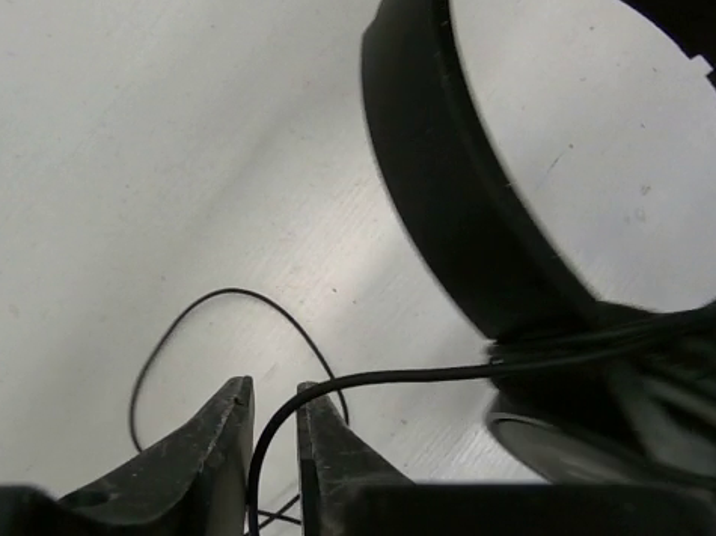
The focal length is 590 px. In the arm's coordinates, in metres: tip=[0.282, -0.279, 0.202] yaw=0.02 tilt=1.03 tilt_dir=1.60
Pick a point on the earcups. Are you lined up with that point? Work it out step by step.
Earcups: pixel (639, 435)
Spot straight below the gripper: (297, 405)
Gap right in the image ≈ 0.074 m
Gap up in the image ≈ -0.009 m
Image right, in the arm's axes = (cos(yaw), sin(yaw)) = (cos(0.02), sin(0.02)) = (1.000, 0.020)
Image up, in the arm's axes = (-sin(yaw), cos(yaw)) = (-0.020, 1.000)
Move = gap right * image right + gap up * image up = 0.074 * (1.000, 0.020) + (-0.009) * (-0.020, 1.000) = (0.074, -0.008) m
New position = tip + move = (0.282, -0.279) + (0.074, -0.008) = (0.356, -0.287) m
Distance to move = sqrt(0.074^2 + (-0.008)^2) = 0.074 m
Lined up (within 0.02 m)? 0.074 >= 0.02, so no
